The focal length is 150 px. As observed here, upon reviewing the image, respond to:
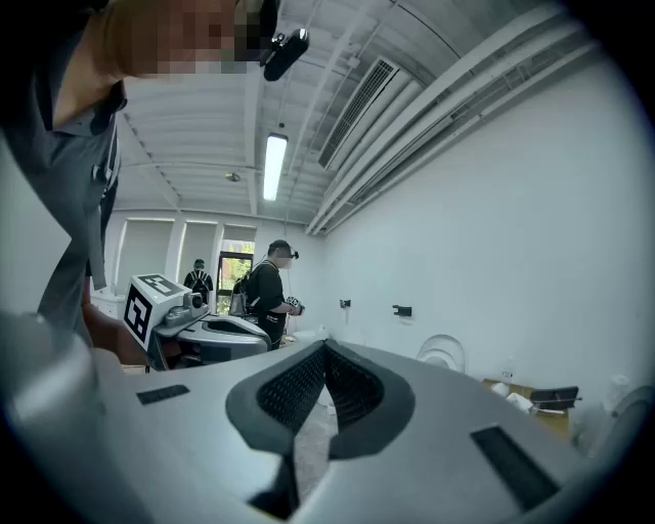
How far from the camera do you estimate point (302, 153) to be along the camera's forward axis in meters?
1.660

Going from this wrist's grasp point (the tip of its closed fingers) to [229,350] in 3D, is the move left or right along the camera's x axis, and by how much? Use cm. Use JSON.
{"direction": "left", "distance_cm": 9.4}

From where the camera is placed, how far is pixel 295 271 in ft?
10.423

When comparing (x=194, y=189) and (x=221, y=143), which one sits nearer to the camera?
(x=221, y=143)

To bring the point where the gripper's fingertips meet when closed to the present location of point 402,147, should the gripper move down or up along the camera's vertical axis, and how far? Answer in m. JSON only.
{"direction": "up", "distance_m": 1.121}

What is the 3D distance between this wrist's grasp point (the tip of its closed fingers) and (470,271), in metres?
1.270

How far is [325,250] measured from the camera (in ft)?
11.212

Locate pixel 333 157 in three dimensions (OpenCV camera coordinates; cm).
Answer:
(6.2, -111.7, 144.8)

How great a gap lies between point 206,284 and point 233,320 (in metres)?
2.219

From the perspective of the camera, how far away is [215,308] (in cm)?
264.5

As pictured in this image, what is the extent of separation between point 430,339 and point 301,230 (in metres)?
3.086

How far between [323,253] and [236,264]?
6.184ft

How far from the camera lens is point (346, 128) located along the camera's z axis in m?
1.123

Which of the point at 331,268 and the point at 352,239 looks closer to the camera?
the point at 352,239

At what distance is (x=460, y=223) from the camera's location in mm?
957

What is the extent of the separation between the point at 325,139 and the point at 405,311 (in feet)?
6.574

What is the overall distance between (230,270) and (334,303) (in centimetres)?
220.3

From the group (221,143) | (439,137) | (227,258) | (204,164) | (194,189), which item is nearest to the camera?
(439,137)

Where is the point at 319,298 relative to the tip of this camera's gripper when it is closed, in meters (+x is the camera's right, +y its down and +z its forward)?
(-0.149, 0.690, 3.102)

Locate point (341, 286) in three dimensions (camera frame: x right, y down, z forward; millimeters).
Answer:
(242, 397, 2641)

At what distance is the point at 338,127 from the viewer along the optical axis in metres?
1.167

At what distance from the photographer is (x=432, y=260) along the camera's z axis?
46.19 inches

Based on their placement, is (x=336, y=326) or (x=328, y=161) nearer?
(x=328, y=161)

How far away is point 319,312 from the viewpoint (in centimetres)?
314.6

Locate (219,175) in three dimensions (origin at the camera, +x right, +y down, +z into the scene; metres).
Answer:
(-1.611, -1.312, 1.865)

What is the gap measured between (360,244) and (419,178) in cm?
116.2

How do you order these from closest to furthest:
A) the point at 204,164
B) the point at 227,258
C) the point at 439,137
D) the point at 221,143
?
1. the point at 439,137
2. the point at 221,143
3. the point at 204,164
4. the point at 227,258
